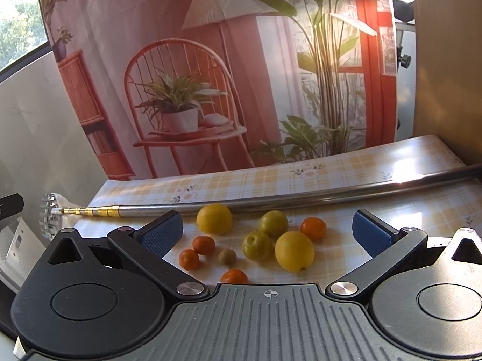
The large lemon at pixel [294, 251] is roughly fifty-four millimetres across.
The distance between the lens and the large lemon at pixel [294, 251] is three hundred thirty-one millimetres.
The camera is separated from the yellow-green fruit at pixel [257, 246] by three hundred sixty-one millimetres.
